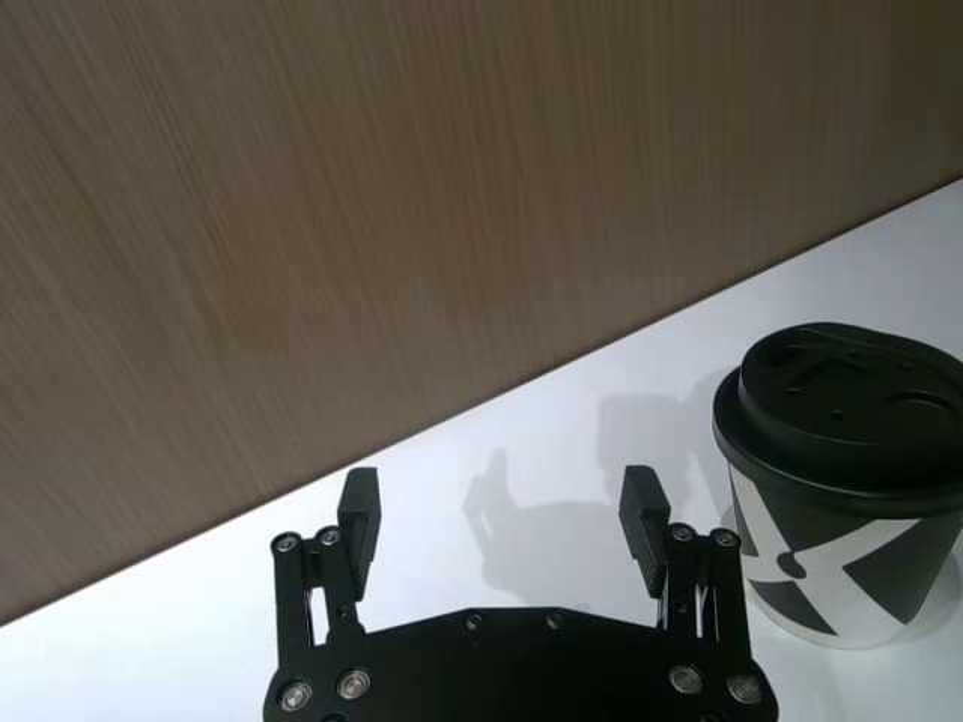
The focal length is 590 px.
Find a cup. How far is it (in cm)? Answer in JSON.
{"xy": [843, 483], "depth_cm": 17.7}
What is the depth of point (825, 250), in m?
0.528
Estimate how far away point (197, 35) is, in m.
0.273
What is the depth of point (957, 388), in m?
0.185
